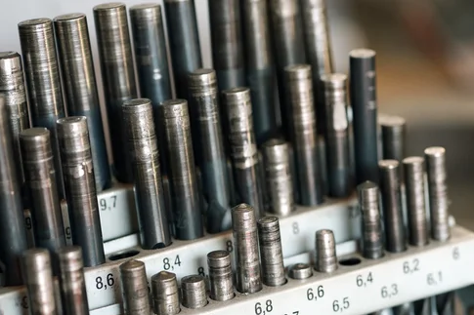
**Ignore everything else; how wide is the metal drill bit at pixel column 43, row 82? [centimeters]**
About 0.9 centimeters

